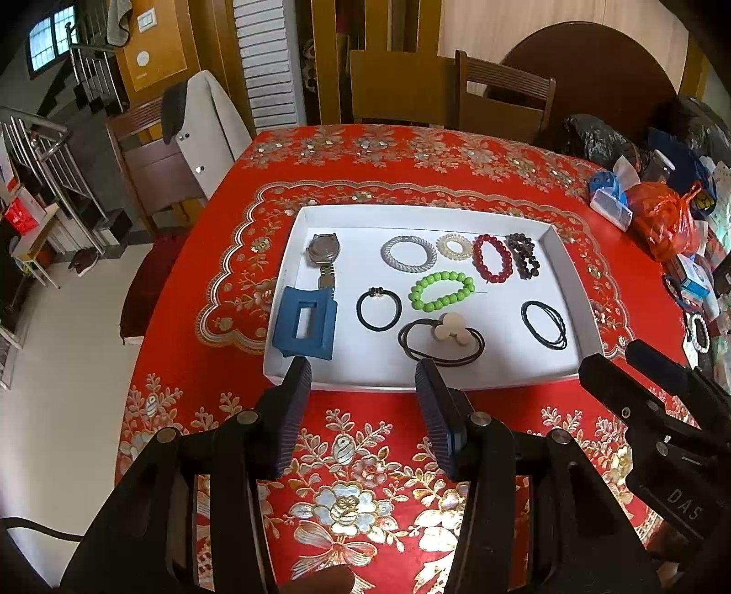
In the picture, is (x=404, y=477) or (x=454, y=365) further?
(x=454, y=365)

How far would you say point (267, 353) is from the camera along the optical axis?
8.74 inches

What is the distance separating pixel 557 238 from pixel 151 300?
37.48 inches

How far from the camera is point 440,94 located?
29.33 inches

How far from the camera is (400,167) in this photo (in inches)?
17.02

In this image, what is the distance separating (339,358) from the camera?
254mm

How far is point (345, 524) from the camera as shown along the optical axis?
6.89 inches

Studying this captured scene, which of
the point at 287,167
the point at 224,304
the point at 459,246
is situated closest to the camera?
the point at 224,304

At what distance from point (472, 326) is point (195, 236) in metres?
0.382

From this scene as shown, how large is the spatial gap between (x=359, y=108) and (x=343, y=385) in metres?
0.965

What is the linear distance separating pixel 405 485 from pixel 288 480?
0.321 feet

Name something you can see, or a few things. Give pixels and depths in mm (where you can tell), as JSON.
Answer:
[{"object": "green bead bracelet", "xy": [441, 290]}, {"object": "blue hair clip", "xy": [305, 326], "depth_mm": 271}, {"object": "clear bangle", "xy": [408, 252]}, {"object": "small pale coil tie", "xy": [455, 246]}, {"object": "red bead bracelet", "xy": [491, 256]}, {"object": "watch", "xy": [322, 249], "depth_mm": 299}]

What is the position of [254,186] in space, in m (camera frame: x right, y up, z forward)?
(-0.175, 0.184, 0.410)

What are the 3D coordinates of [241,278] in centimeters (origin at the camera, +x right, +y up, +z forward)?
(-14.1, 2.5, 30.8)

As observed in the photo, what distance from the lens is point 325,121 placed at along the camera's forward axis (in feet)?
3.071

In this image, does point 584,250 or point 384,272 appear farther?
point 584,250

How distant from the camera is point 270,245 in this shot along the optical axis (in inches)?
13.15

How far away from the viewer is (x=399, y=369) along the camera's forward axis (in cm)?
24.8
